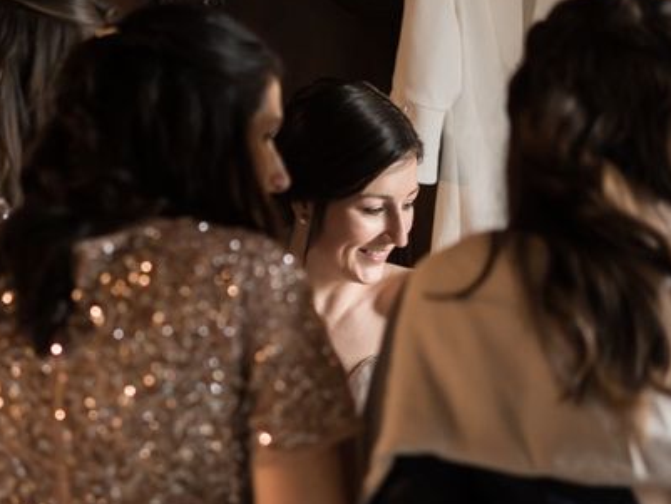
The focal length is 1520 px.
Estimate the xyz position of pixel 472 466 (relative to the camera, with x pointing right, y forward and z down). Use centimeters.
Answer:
(12, 129, 18)

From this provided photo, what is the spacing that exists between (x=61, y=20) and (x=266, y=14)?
1.82 m

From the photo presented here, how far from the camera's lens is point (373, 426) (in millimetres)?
1329

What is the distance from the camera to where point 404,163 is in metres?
2.52

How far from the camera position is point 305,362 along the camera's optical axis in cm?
125

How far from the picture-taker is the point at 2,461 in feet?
4.30

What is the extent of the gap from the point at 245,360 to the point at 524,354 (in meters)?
0.23

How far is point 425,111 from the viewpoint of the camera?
3270 mm

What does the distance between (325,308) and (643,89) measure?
1.27m

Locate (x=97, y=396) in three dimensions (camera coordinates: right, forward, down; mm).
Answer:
(-196, 1250, 119)

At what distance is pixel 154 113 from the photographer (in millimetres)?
1261

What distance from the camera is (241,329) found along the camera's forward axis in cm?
124

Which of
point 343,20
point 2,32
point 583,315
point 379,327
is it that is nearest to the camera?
point 583,315

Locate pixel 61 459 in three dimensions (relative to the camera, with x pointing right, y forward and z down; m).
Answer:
(-0.23, 1.28, 0.18)

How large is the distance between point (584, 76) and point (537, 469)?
32 centimetres

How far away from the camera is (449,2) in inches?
130

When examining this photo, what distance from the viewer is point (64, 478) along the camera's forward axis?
1285 mm

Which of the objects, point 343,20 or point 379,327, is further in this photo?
point 343,20

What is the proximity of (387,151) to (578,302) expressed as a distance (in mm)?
1295

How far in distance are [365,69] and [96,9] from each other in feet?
5.98

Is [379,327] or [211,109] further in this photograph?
[379,327]

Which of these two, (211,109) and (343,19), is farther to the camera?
(343,19)

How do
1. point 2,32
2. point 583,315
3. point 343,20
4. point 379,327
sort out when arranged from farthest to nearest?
point 343,20, point 379,327, point 2,32, point 583,315
